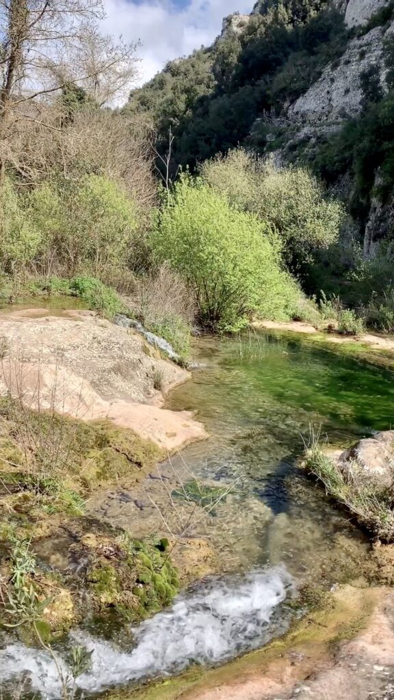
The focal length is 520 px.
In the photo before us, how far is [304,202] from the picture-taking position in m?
29.5

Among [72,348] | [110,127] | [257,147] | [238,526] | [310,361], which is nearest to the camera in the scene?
[238,526]

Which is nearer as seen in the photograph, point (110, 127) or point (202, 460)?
point (202, 460)

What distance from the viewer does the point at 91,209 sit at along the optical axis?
829 inches

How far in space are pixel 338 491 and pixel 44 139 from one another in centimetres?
1302

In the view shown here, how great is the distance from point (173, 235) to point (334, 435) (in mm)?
11475

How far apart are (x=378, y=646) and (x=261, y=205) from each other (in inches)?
1097

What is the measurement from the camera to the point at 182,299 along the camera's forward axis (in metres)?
17.8

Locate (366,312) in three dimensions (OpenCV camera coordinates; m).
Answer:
(7.16, -1.58, 22.19)

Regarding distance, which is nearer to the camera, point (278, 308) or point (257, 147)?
point (278, 308)

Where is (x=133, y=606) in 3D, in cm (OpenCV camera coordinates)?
(-57, 229, 468)

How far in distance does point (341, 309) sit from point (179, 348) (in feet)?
34.3

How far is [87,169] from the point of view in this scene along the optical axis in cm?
3030

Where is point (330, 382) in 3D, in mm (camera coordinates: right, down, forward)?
(3369, 823, 13281)

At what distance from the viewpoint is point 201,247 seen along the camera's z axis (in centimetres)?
1783

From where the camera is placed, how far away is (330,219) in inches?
1172

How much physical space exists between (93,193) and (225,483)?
1660 cm

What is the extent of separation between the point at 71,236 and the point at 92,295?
18.6ft

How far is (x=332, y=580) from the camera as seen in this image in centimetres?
541

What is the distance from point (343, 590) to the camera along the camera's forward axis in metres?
5.24

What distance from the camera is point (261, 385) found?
1251 centimetres

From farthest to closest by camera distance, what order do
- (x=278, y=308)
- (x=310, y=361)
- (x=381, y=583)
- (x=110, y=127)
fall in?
(x=110, y=127) > (x=278, y=308) > (x=310, y=361) > (x=381, y=583)

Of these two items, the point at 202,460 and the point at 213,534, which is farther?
the point at 202,460
